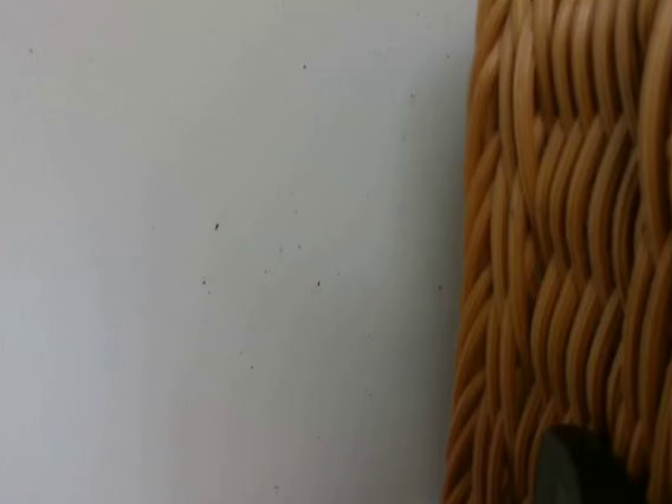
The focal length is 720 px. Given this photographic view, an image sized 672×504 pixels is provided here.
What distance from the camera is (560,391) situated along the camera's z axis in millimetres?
128

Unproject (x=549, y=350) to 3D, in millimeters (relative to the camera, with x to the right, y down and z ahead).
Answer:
(38, 18, 128)

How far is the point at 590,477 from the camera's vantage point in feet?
0.314

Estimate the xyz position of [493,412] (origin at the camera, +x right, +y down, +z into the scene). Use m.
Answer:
(0.032, 0.033, 0.147)

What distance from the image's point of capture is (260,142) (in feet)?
0.586

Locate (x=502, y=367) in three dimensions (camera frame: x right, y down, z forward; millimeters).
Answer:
(33, 23, 142)

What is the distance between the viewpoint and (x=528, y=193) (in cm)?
13.3

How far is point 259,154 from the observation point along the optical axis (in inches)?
7.05

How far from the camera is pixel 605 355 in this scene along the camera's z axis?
11.6 centimetres

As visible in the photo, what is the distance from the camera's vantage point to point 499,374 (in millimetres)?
143

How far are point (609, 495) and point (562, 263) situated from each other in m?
0.047

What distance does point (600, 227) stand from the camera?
0.387ft

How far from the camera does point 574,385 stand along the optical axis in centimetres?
12.2
